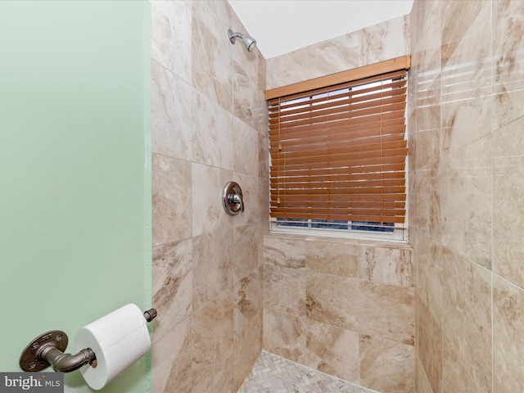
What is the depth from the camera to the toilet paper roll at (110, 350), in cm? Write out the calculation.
Opposite edges: (79, 370), (149, 332)
True size across the view ≈ 19.4 cm
Size in pixels = sqrt((149 - 79)^2 + (370 - 332)^2) = 80 px
Focal length ≈ 210 px
Distance = focal length * true size / size in pixels = 210 * 19.4 / 80 = 50.9 cm
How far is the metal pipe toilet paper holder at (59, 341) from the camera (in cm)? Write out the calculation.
Opposite edges: (24, 348), (155, 318)
True size across the view ≈ 28.8 cm
Size in pixels = sqrt((155 - 24)^2 + (348 - 318)^2) = 134 px
Distance = focal length * true size / size in pixels = 210 * 28.8 / 134 = 45.1 cm
